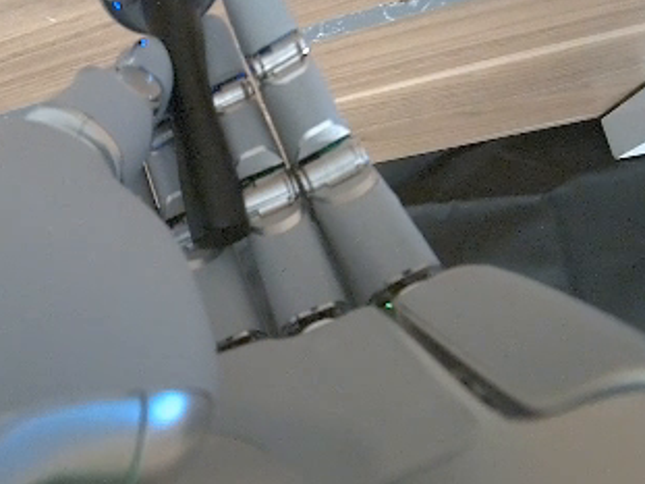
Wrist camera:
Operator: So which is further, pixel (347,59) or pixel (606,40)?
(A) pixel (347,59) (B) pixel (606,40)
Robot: B
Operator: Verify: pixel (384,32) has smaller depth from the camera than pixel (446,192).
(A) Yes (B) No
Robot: A
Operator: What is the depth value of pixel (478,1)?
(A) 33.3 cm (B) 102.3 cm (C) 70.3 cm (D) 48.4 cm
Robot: A
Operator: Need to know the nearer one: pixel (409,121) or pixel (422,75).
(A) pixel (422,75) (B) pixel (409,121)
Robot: A
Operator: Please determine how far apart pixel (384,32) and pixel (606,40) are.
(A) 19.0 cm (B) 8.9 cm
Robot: A
